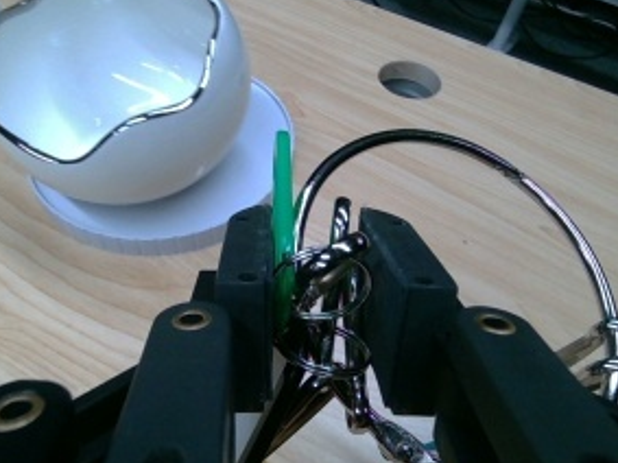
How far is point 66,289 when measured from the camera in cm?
24.3

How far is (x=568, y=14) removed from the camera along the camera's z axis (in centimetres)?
184.5

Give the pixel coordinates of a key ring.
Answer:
(457,232)

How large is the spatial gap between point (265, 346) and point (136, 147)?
5.99 inches

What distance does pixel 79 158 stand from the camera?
0.201 m

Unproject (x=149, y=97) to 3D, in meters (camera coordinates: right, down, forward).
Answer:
(-0.096, -0.081, 0.279)

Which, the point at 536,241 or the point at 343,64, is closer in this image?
the point at 536,241

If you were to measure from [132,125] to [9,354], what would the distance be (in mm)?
129

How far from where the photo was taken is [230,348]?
6.5cm

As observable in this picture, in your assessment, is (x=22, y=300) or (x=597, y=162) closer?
(x=22, y=300)

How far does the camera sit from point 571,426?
0.053 m

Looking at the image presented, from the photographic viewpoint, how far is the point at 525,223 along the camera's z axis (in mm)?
303

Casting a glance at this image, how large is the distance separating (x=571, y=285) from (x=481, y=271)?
0.166ft

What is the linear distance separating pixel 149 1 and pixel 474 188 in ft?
0.759

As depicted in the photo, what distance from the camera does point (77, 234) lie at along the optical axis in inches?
10.13

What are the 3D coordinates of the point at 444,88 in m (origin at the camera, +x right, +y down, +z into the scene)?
(0.106, -0.113, 0.381)

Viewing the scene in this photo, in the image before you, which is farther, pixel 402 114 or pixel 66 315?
pixel 402 114

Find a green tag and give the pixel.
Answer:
[284,204]

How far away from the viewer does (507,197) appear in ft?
1.034
